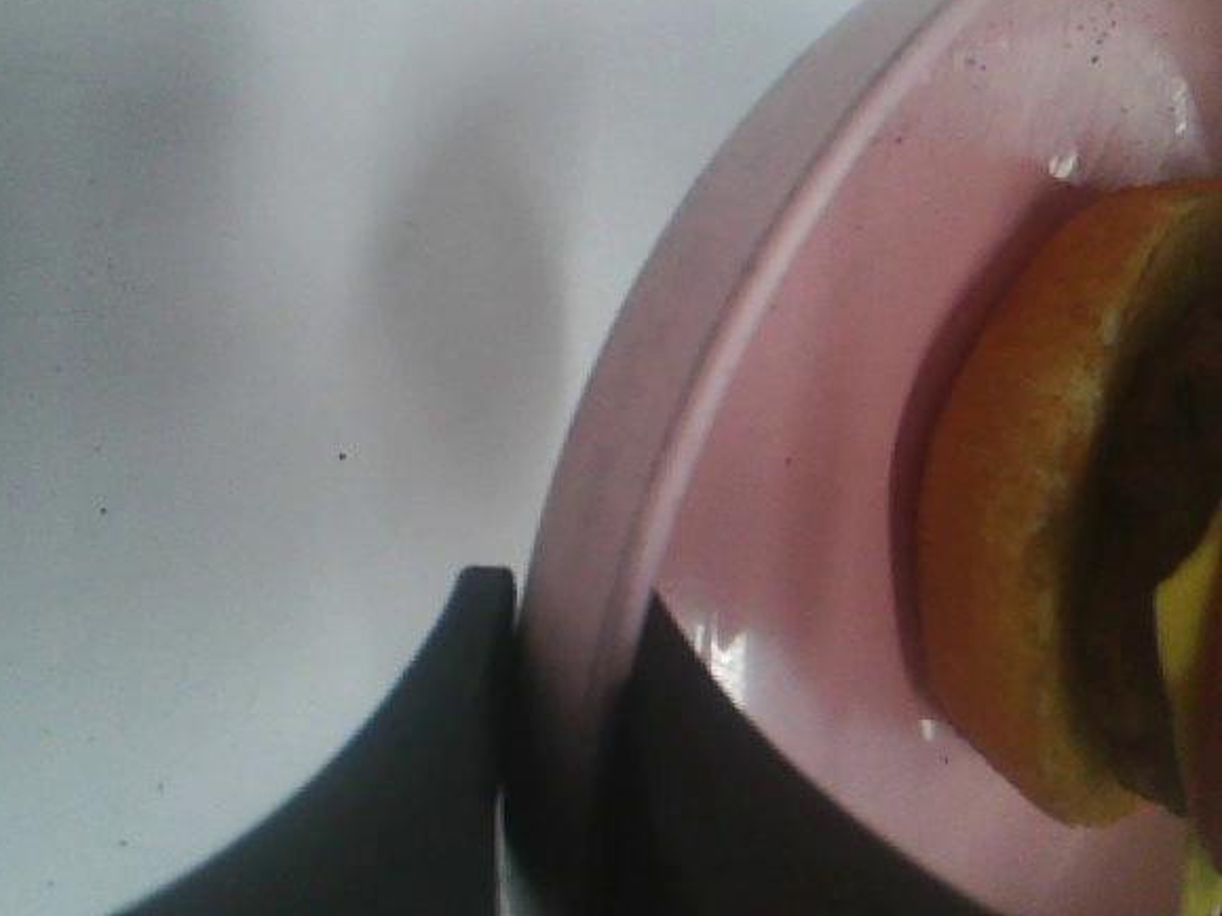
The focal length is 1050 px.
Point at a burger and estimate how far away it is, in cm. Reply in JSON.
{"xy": [1037, 539], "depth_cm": 13.6}
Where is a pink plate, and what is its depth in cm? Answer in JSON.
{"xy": [800, 433], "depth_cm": 14.0}
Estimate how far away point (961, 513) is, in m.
0.146
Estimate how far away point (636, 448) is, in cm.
9.1
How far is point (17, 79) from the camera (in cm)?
15.6
